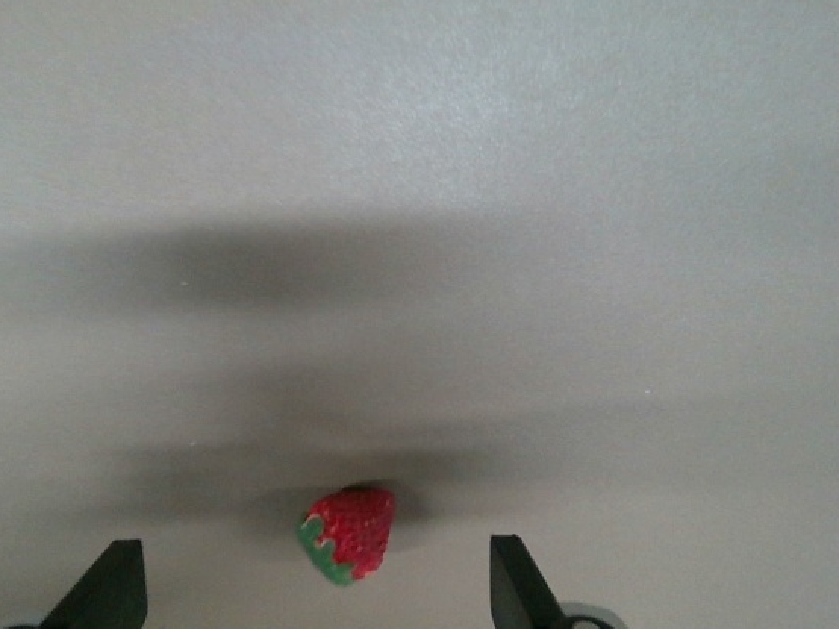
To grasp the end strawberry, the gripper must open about 3.6 centimetres.
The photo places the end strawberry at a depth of 20.3 centimetres.
